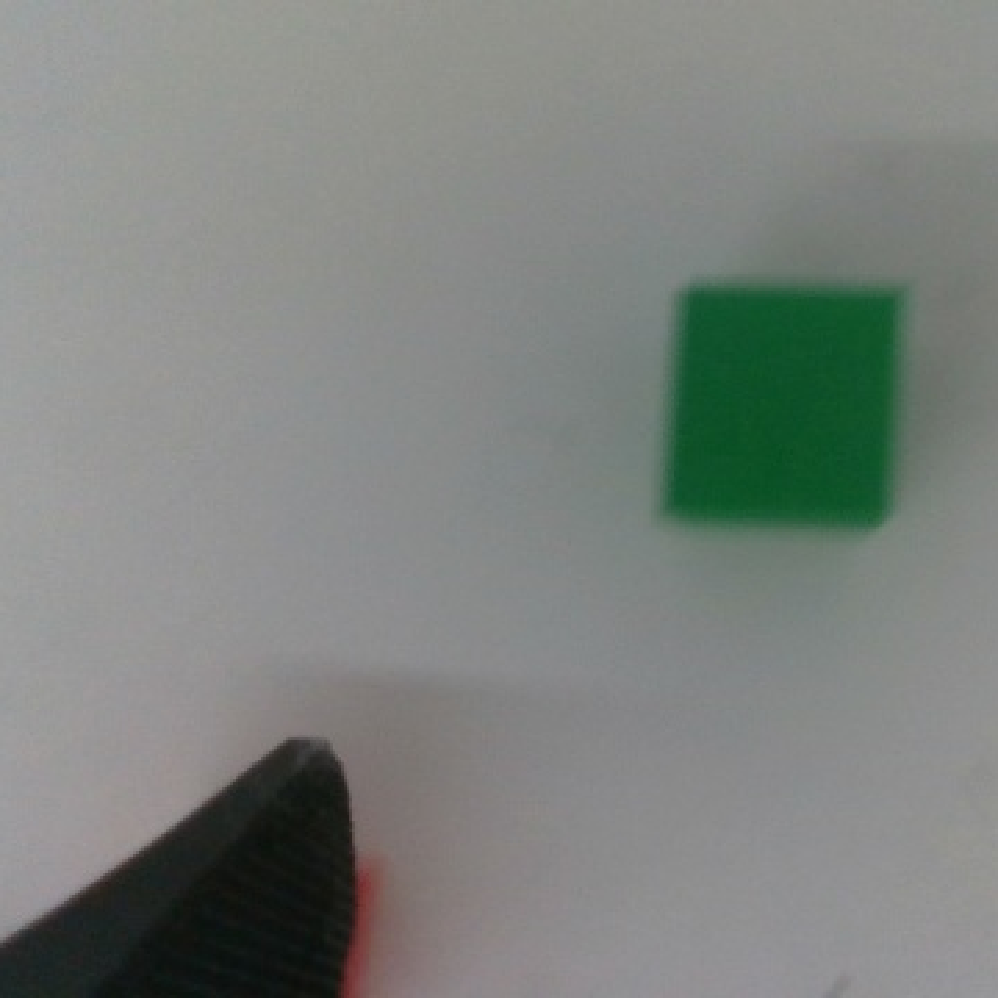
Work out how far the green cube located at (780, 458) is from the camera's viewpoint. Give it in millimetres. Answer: about 268 mm
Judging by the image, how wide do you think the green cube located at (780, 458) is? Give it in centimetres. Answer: about 5 cm
